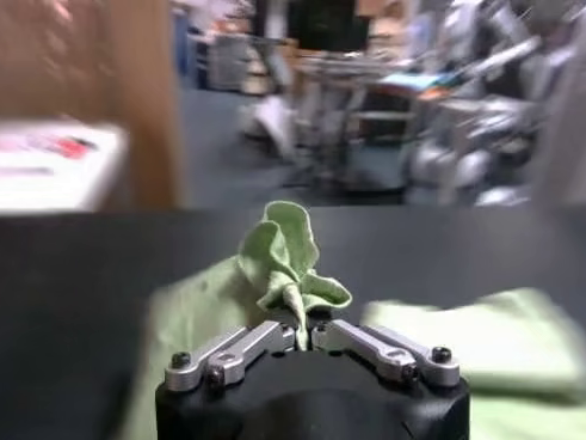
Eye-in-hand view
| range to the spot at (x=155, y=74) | 3.1 ft. |
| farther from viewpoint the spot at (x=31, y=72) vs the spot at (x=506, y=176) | The spot at (x=506, y=176). |
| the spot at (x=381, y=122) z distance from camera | 13.0 ft. |
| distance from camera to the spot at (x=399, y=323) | 1.3 ft. |
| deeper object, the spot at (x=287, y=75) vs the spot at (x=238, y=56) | The spot at (x=238, y=56). |
